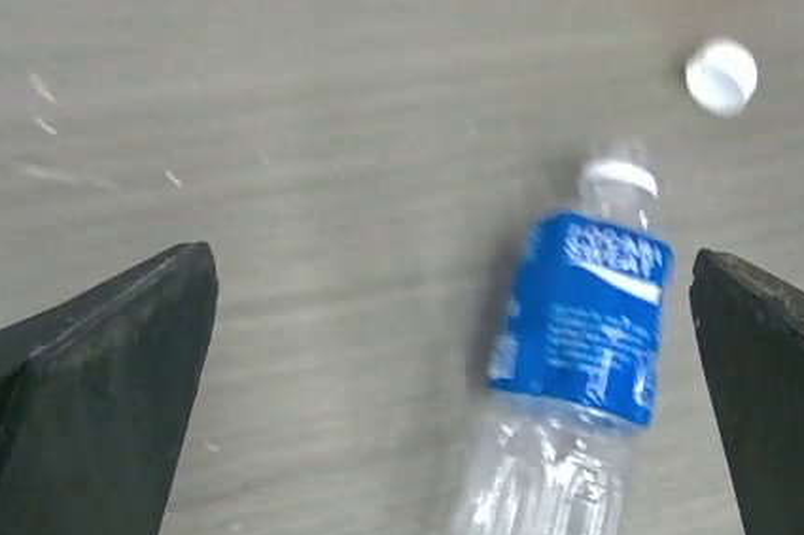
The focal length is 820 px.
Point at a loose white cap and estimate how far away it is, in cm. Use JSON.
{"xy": [721, 76], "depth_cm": 40.1}
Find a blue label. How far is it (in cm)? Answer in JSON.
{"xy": [576, 354], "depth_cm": 29.3}
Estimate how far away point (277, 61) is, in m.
0.361
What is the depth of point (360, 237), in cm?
34.4
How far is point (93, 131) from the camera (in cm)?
33.5
